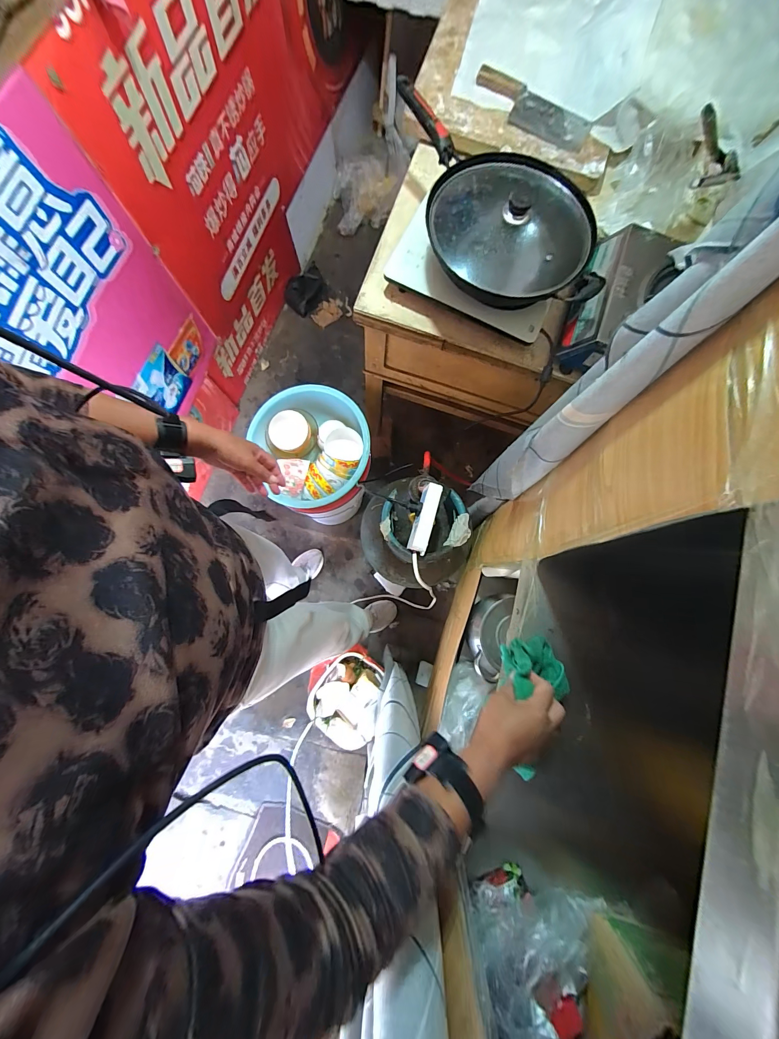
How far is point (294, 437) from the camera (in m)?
1.00
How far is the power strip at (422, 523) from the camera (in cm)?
73.7
